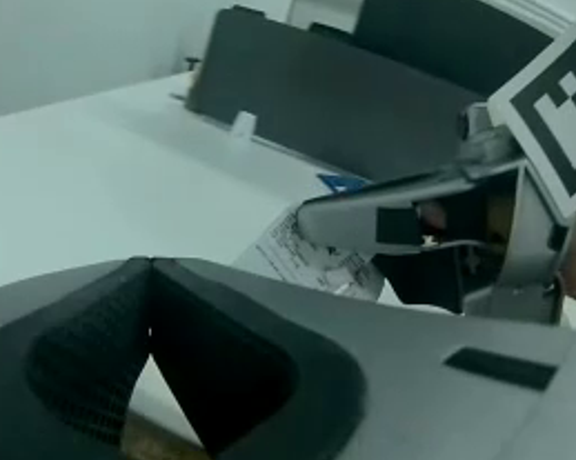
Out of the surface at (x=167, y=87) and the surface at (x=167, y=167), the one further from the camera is the surface at (x=167, y=87).
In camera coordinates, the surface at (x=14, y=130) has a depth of 34.1 cm.
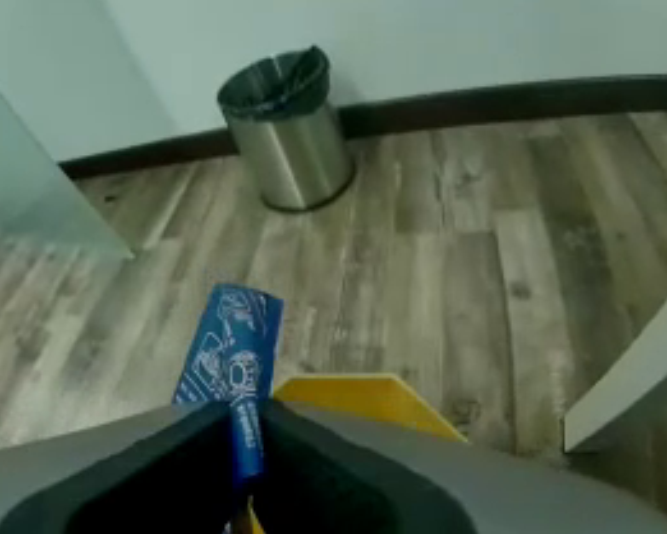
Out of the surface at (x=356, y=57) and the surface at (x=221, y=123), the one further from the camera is the surface at (x=221, y=123).
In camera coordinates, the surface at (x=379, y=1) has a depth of 71.7 cm.
